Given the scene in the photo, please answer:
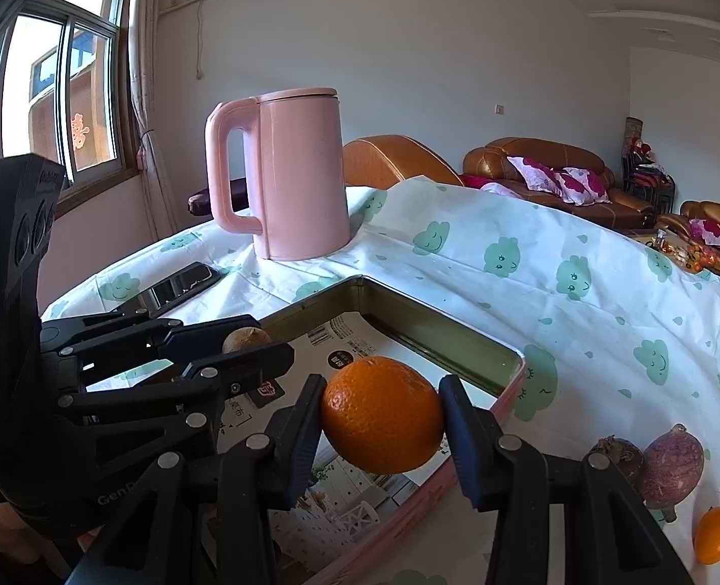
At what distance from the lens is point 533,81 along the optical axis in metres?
2.189

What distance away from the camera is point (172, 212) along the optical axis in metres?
1.777

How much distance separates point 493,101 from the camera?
2254mm

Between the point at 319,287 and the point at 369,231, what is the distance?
0.144 m

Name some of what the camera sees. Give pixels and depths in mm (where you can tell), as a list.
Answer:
- purple fig-like fruit [673, 467]
- small orange kumquat-like fruit [716, 536]
- round orange citrus fruit [383, 414]: 91 mm
- counter [605, 308]: 259 mm

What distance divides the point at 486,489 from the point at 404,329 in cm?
18.4

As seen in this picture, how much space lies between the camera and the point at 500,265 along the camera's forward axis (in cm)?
34.2

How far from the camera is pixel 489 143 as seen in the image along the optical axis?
7.997 ft

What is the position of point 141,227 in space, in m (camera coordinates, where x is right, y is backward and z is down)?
(-1.433, -1.636, -0.430)

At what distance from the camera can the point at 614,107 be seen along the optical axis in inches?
96.13

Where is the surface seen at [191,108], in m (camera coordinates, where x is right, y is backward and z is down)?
(-1.223, -1.700, -1.312)

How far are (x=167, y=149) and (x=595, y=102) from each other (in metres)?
4.429

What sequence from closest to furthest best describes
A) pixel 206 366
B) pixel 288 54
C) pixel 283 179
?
pixel 206 366 → pixel 283 179 → pixel 288 54

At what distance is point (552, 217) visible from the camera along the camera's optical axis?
1.097 feet

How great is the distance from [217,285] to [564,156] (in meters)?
3.248

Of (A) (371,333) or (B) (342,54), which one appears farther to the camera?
(B) (342,54)

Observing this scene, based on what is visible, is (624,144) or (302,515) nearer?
(302,515)

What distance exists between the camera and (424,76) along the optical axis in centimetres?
203.6
